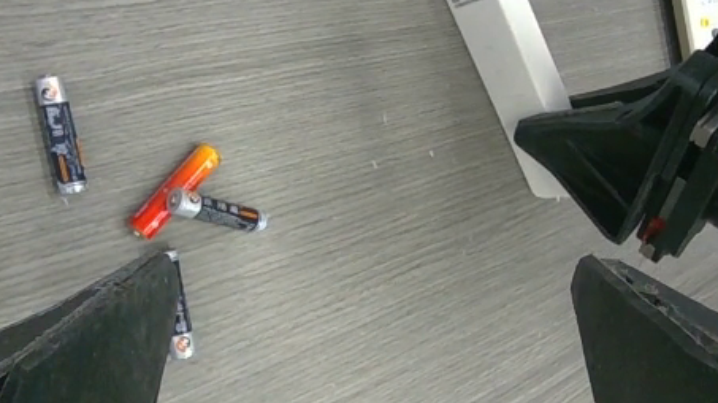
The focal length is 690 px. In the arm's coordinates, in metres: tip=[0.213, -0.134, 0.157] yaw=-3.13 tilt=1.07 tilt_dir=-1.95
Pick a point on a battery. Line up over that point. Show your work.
Battery: pixel (56, 113)
Going straight down, the gripper lands at: (175, 249)
Gap right in the image ≈ -0.045 m
Gap up in the image ≈ 0.049 m
Image right, in the arm's axes = (cos(yaw), sin(yaw)) = (cos(-3.13), sin(-3.13)) = (-1.000, -0.012)
Image up, in the arm's axes = (-sin(yaw), cos(yaw)) = (0.012, -1.000)
Move = gap right × image right + gap up × image up = -0.045 × (-1.000, -0.012) + 0.049 × (0.012, -1.000) = (0.046, -0.048) m
Goal = tip + move = (0.213, -0.134) + (0.046, -0.048) = (0.259, -0.182) m
Distance to move = √(0.046² + (-0.048)²) = 0.066 m
Already lined up (within 0.02 m)? 0.066 ≥ 0.02, so no
